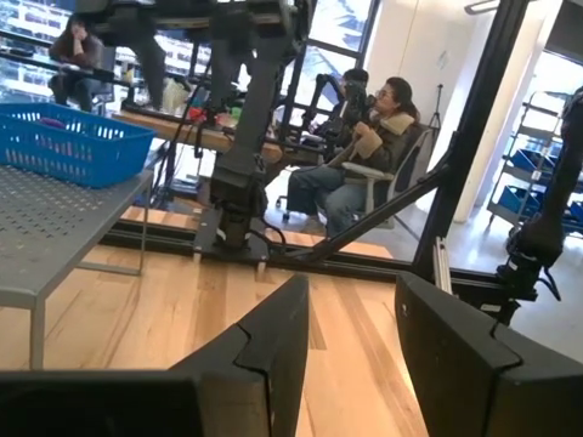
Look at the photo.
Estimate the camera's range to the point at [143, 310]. 50.7 centimeters
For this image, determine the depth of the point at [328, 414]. 40.2 centimeters
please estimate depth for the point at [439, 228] 70.5 centimeters
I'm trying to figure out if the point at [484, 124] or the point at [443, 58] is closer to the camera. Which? The point at [484, 124]
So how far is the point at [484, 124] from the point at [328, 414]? 52.6 centimeters
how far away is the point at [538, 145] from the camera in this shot 411.1 centimeters
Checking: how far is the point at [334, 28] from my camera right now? 385.8 centimeters
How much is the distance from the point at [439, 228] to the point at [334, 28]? 368.1 centimeters
